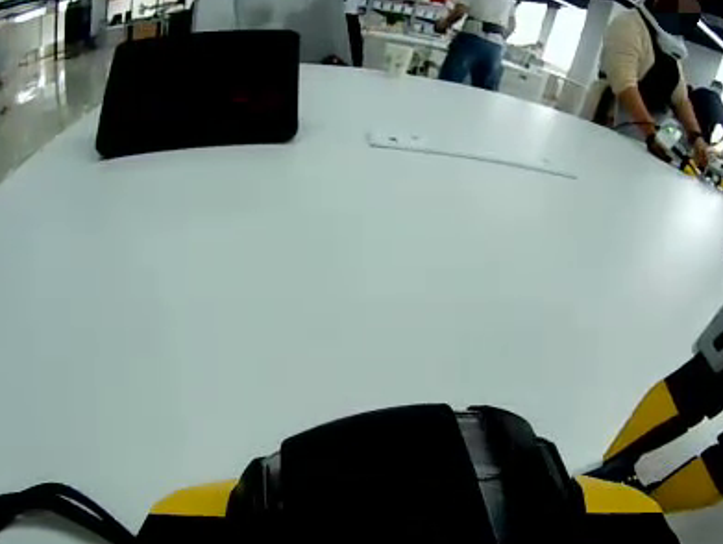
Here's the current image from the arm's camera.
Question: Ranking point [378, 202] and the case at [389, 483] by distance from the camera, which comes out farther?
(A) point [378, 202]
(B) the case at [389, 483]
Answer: A

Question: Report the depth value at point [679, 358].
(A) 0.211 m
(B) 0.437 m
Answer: A

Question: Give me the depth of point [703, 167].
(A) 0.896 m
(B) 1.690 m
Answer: A

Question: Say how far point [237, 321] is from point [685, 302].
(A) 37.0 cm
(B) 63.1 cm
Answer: A

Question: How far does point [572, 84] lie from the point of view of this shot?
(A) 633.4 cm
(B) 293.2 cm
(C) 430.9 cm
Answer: C

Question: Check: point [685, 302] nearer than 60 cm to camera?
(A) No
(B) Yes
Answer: B

